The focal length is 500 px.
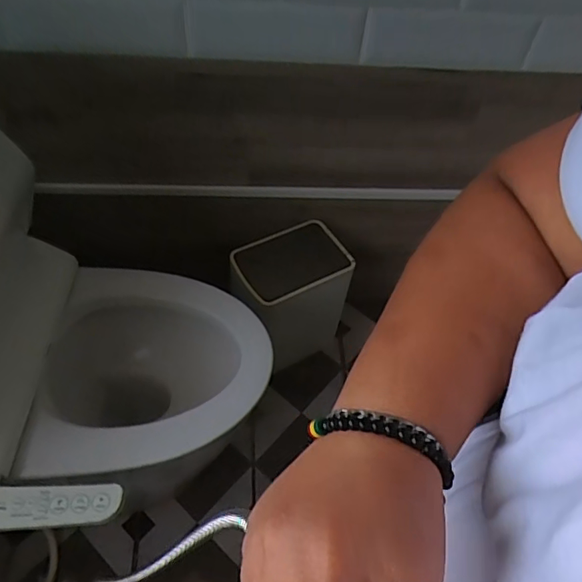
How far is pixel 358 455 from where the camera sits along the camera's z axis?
0.202 m

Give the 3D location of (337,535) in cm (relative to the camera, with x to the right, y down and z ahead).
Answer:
(1.6, 8.2, 16.8)

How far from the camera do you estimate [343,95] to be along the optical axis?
880 mm

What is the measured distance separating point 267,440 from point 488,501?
1009 mm

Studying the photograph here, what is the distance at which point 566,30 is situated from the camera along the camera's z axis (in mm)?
832

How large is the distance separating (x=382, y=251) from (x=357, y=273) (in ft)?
0.289

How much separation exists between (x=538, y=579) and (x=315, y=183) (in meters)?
0.956

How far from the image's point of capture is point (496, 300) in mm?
245

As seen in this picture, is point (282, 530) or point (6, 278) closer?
point (282, 530)

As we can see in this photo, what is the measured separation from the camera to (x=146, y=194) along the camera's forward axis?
1038mm

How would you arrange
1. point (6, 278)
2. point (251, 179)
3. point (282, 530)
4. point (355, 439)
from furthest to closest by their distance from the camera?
point (251, 179) > point (6, 278) > point (355, 439) > point (282, 530)

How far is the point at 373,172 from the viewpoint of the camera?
3.476ft

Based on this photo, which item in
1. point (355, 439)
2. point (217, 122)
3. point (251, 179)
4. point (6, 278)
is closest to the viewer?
point (355, 439)

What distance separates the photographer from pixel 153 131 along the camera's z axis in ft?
3.073

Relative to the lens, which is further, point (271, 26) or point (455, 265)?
point (271, 26)

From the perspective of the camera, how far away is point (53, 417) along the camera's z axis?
29.00 inches

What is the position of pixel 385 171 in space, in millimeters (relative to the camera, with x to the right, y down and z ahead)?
(200, -252, 1062)

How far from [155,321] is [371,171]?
536 mm

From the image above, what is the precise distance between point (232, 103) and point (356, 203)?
1.211ft

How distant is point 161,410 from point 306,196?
0.534 metres

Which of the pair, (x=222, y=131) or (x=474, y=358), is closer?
(x=474, y=358)

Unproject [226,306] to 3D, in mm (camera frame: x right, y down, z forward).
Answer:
(-111, 26, 868)

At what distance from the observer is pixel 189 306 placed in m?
0.872
